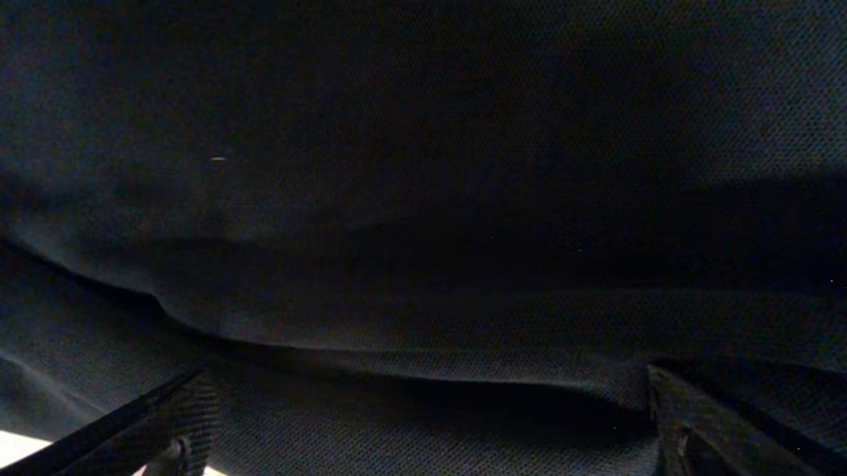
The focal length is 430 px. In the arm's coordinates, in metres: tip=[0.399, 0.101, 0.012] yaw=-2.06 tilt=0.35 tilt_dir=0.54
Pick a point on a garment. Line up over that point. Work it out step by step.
Garment: at (428, 209)
Going straight down, the gripper lands at: (434, 364)
Gap right in the picture: about -0.004 m
Gap up in the picture: about 0.039 m
Picture right, in the arm's axes = (cos(yaw), sin(yaw)) = (cos(-2.06), sin(-2.06)) = (-0.470, -0.883)
Picture up, in the arm's axes = (-sin(yaw), cos(yaw)) = (0.883, -0.470)
Move = gap right * picture right + gap up * picture up = -0.004 * (-0.470, -0.883) + 0.039 * (0.883, -0.470) = (0.036, -0.015) m
Goal = tip + move = (0.399, 0.101) + (0.036, -0.015) = (0.435, 0.086) m
Length of the move = sqrt(0.036^2 + (-0.015)^2) = 0.039 m
Lined up already (within 0.02 m)? 0.039 >= 0.02, so no
